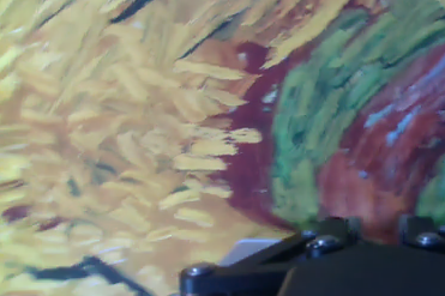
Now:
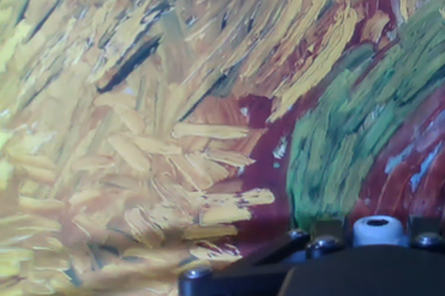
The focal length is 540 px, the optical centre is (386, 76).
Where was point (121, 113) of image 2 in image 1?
[127, 44]
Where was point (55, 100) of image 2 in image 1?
[68, 24]
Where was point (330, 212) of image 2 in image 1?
[310, 157]
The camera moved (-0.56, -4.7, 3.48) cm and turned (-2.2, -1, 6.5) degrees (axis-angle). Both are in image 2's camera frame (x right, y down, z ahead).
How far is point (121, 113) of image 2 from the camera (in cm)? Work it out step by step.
Match in image 1: (127, 44)
Lens distortion: small
With the camera's turn undone = (127, 44) rotated by (2.2, 1, -6.5) degrees = (135, 52)
Parallax in y = 52 - 113 = -61 px
Pixels from centre = 52 - 76 = -24 px
Depth = (focal length * move down - pixels from centre * move ahead) / parallax = (540 * (-4.7) - (-24) * 3.48) / (-61) = (-2538 - (-83.52)) / (-61) = -2454.48 / (-61) = 40.2 cm
